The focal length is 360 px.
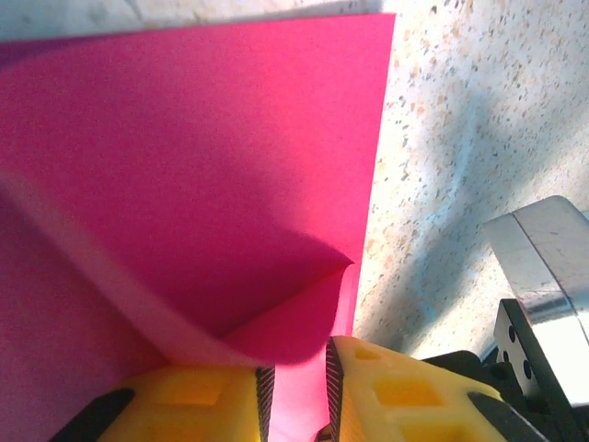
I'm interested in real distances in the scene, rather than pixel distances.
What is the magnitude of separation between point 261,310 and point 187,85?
5.2 centimetres

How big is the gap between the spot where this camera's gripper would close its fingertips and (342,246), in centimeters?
3.0

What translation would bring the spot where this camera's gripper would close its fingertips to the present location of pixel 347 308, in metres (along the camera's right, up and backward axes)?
(0.014, 0.008, -0.013)

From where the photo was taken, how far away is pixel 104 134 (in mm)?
49

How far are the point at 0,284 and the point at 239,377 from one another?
0.134ft

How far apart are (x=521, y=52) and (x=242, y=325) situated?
0.128 metres

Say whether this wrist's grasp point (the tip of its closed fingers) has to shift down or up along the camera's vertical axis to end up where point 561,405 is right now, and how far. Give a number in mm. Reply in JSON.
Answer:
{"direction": "down", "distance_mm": 24}

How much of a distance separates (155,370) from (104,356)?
0.012 meters

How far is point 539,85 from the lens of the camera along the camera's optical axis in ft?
0.479

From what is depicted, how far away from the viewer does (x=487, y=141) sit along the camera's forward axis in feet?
0.439

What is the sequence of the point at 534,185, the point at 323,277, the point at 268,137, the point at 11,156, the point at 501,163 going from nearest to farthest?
the point at 11,156 < the point at 268,137 < the point at 323,277 < the point at 501,163 < the point at 534,185

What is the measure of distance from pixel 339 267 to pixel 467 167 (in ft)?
0.233

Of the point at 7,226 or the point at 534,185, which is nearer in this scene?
the point at 7,226

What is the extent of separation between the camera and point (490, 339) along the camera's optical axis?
334 mm

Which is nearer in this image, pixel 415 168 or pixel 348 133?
pixel 348 133

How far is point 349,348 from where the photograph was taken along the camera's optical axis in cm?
7.9

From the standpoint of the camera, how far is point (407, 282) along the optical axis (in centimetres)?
14.0

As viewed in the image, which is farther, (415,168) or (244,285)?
(415,168)

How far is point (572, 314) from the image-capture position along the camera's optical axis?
7.6cm

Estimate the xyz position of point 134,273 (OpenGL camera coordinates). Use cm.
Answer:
(-2.7, -0.9, -6.0)

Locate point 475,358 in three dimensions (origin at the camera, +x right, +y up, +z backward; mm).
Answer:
(69, -53, -136)

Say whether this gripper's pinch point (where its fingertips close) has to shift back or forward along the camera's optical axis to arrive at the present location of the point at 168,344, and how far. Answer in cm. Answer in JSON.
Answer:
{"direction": "back", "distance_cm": 2.5}

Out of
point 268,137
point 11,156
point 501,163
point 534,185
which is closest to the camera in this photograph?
point 11,156

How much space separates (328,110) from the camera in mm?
72

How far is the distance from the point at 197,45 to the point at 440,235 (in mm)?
119

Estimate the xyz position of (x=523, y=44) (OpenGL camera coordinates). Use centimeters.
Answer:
(7.7, 6.0, -12.0)

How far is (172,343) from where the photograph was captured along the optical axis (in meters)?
0.069
